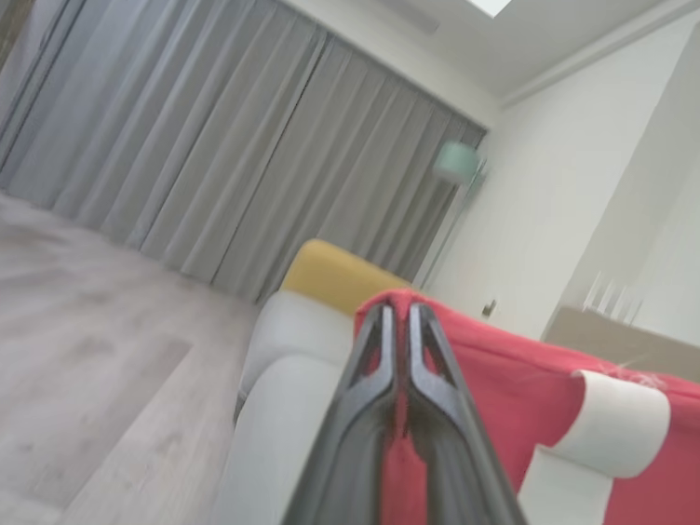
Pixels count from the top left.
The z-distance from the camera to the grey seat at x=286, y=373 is 120 centimetres.
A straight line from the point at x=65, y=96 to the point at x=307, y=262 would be 201 centimetres long.
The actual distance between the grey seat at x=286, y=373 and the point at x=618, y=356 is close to 99 centimetres.
